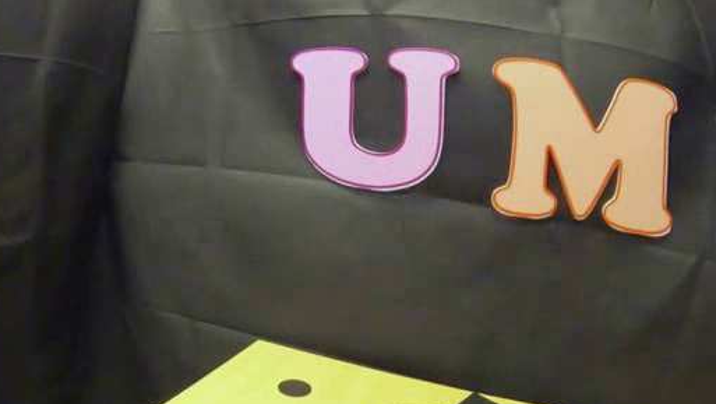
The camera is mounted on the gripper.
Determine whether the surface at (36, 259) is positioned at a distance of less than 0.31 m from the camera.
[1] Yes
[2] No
[2] No
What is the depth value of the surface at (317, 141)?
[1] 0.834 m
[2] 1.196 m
[1] 0.834 m
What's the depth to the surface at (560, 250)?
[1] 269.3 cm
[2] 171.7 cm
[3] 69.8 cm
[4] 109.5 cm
[3] 69.8 cm
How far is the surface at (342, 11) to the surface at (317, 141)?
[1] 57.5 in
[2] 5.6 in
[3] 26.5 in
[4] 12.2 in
[4] 12.2 in
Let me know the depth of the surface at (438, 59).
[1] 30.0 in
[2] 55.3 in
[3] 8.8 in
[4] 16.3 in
[1] 30.0 in
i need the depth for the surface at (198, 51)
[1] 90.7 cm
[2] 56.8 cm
[1] 90.7 cm
